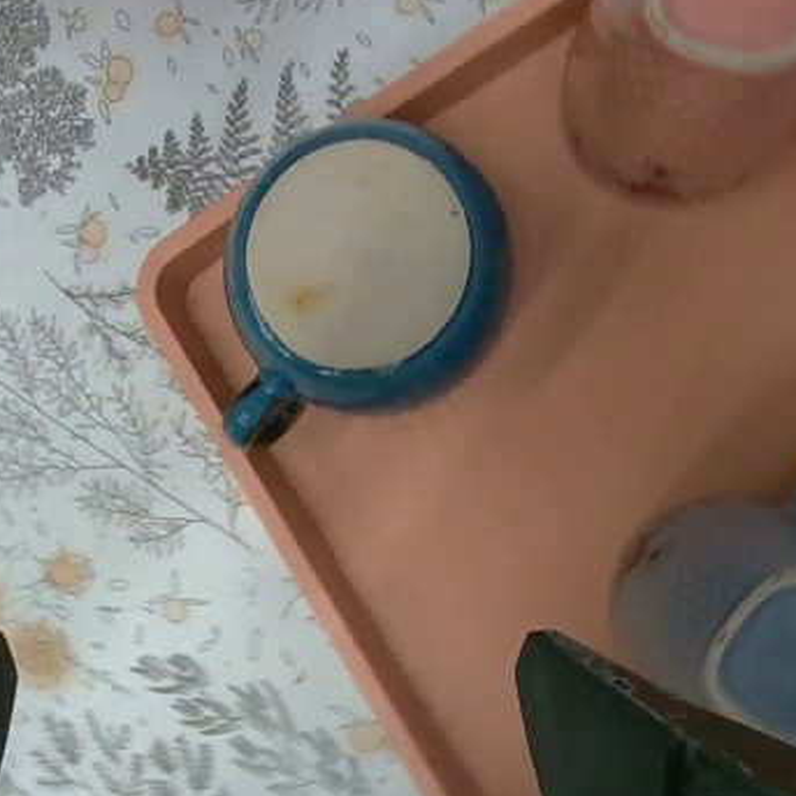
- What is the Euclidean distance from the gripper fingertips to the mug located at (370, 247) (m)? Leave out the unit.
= 0.141
